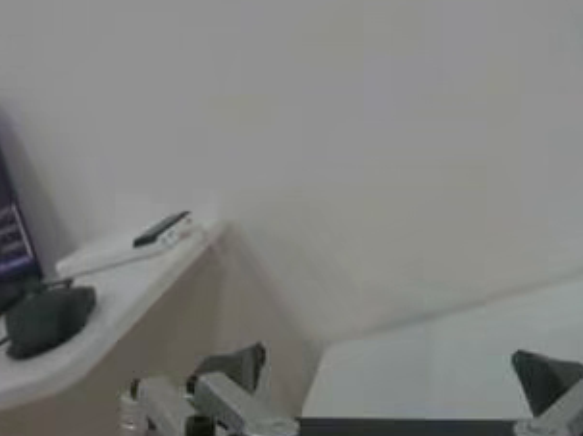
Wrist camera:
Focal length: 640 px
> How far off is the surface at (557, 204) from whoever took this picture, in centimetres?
68.1 centimetres
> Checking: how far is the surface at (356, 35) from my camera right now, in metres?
0.690 metres
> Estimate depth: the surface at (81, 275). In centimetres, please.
76.6 centimetres
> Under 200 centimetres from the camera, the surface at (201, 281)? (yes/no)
yes
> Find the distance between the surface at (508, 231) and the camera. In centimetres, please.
70.6 centimetres
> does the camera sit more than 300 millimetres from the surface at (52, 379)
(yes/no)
yes
